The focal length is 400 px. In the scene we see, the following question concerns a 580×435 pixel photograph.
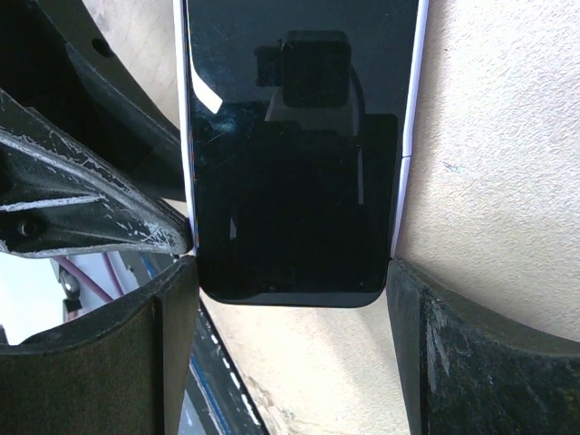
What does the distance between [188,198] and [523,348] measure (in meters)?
0.109

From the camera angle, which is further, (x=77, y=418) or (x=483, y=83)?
(x=483, y=83)

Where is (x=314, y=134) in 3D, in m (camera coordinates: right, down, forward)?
(0.008, -0.027, 0.127)

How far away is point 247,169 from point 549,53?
3.59 inches

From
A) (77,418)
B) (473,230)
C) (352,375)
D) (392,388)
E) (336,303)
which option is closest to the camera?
(77,418)

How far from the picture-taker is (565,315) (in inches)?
4.36

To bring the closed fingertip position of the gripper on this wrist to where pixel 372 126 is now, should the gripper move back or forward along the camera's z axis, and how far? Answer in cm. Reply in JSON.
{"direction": "back", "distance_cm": 2.5}

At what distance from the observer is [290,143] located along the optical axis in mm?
129

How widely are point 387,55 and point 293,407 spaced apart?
0.709 ft

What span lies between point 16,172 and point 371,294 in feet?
0.467

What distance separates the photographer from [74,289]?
2.314 ft

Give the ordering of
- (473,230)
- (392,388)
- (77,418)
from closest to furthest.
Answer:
(77,418) < (473,230) < (392,388)

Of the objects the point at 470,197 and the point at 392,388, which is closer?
the point at 470,197

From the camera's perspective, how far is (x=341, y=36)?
0.117 m

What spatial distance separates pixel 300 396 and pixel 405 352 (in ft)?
0.456

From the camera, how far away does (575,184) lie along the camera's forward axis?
0.333 feet

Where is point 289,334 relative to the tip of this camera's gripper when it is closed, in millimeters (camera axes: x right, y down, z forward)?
(-2, 51, 80)

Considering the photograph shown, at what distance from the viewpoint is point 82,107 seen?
0.542 ft

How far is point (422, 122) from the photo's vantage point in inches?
5.18

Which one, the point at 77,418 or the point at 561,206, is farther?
the point at 561,206

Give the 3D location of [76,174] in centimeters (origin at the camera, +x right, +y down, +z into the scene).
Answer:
(-7.3, -1.5, 13.6)

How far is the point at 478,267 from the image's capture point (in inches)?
5.05

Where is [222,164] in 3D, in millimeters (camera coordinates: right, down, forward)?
(-22, -18, 132)

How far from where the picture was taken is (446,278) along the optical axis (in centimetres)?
13.9

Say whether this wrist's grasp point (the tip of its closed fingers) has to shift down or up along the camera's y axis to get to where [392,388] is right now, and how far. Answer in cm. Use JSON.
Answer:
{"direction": "down", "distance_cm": 5.9}

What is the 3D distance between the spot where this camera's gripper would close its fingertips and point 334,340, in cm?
6.9

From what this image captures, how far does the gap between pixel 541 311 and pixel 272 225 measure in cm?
8.9
